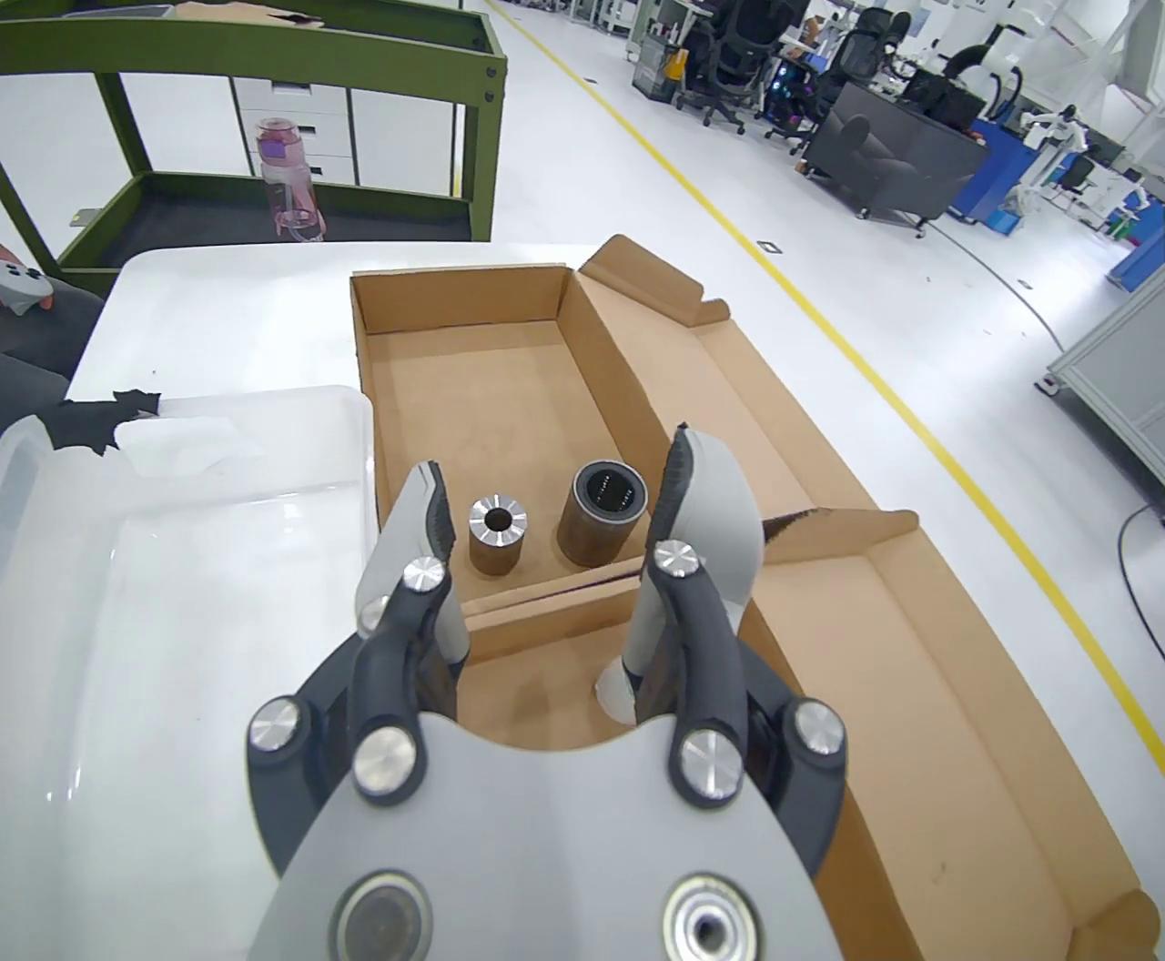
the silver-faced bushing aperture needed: 1.4 inches
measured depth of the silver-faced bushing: 11.2 inches
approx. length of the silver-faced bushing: 2.3 inches
